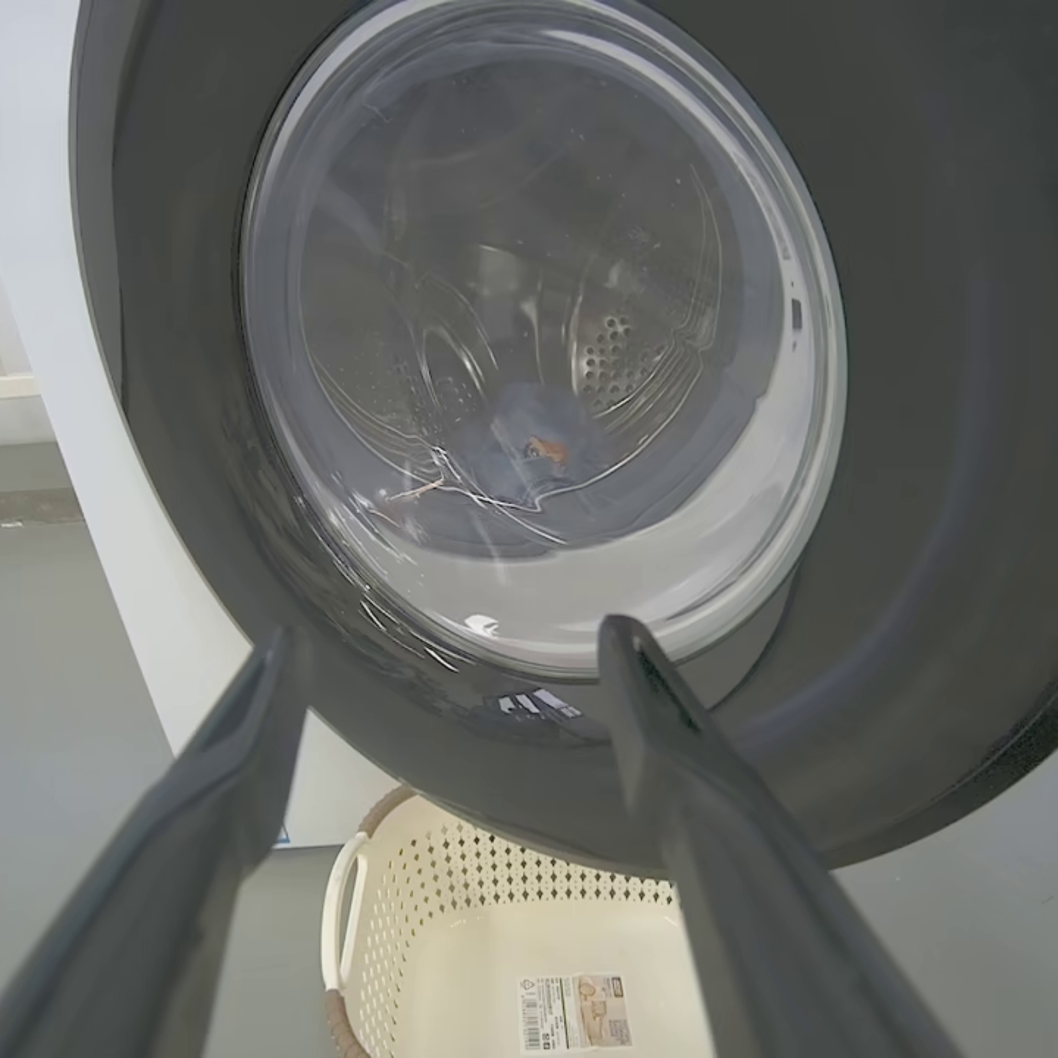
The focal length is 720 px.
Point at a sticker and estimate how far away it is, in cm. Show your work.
Pixel: (572, 1008)
Edges: (519, 1016), (626, 1011)
Apparent size = √((626 − 519)² + (1016 − 1011)²) = 107 px
Physical size ≈ 7.5 cm
Distance from the camera = focal length × physical size ÷ apparent size = 720 × 7.5 ÷ 107 = 50.5 cm
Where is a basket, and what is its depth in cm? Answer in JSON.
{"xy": [507, 952], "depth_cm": 53.7}
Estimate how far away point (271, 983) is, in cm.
53.0
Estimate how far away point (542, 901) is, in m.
0.566
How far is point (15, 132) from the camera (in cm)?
34.4
